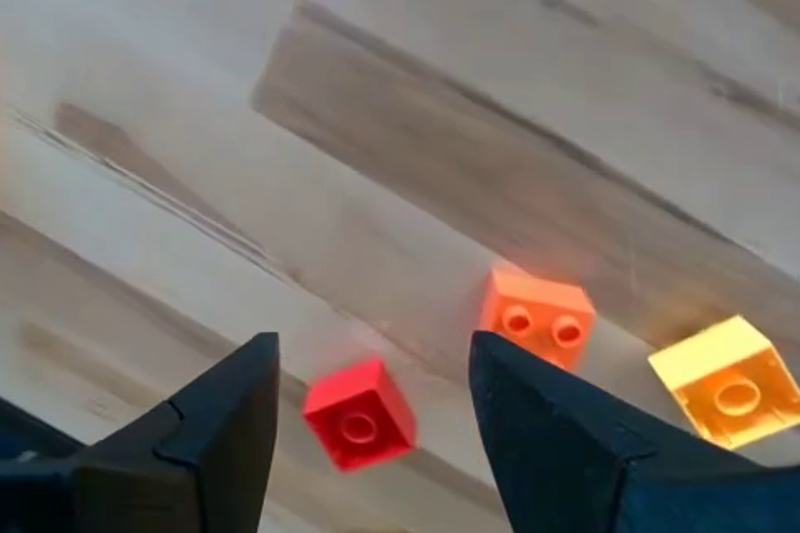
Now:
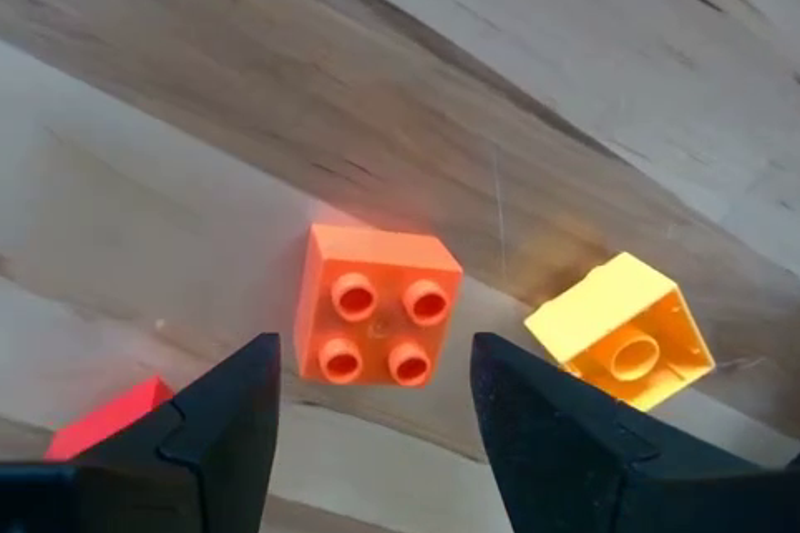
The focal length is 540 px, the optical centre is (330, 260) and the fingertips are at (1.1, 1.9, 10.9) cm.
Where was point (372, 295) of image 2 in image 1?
[529, 322]
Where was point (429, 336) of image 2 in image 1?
[567, 355]
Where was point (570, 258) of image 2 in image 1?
[692, 315]
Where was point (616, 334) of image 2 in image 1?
[719, 375]
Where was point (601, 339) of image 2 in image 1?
[705, 377]
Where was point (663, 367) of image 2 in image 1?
[766, 410]
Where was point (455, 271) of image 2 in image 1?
[590, 313]
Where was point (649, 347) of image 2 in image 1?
[751, 391]
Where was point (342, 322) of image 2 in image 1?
[508, 337]
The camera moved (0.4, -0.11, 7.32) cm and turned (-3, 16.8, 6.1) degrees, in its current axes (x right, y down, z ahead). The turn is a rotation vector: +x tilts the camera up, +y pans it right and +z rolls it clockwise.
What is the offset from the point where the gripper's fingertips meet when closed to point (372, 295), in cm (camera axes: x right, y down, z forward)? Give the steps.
Same point in image 1: (529, 322)
Lens distortion: small
Corrected for the turn = (529, 322) rotated by (3, -16.8, -6.1) degrees = (366, 278)
Shift in y = 278 - 295 = -17 px
Pixels from centre = 278 - 260 = 18 px
Depth = (focal length * move down - pixels from centre * move ahead) / shift = (540 * (-0.11) - 18 * 7.32) / (-17) = (-59.4 - 131.76) / (-17) = -191.16 / (-17) = 11.2 cm
Right of the camera = (x - centre x) * depth / focal length = (372 - 330) * 11.2 / 540 = 0.9 cm
Down from the camera = (y - centre y) * depth / focal length = (295 - 260) * 11.2 / 540 = 0.7 cm
From the fingertips = (right, down, depth) - fingertips = (0.9, 0.7, 11.2) - (1.1, 1.9, 10.9) = (-0.2, -1.2, 0.3) cm
Between the fingers? maybe
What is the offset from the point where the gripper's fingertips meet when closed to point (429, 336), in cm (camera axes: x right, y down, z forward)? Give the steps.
Same point in image 1: (567, 355)
Lens distortion: small
Corrected for the turn = (567, 355) rotated by (3, -16.8, -6.1) degrees = (401, 304)
Shift in y = 304 - 336 = -32 px
Pixels from centre = 304 - 260 = 44 px
Depth = (focal length * move down - pixels from centre * move ahead) / shift = (540 * (-0.11) - 44 * 7.32) / (-32) = (-59.4 - 322.08) / (-32) = -381.48 / (-32) = 11.9 cm
Right of the camera = (x - centre x) * depth / focal length = (429 - 330) * 11.9 / 540 = 2.2 cm
Down from the camera = (y - centre y) * depth / focal length = (336 - 260) * 11.9 / 540 = 1.7 cm
From the fingertips = (right, down, depth) - fingertips = (2.2, 1.7, 11.9) - (1.1, 1.9, 10.9) = (1.1, -0.2, 1.0) cm
Between the fingers? maybe
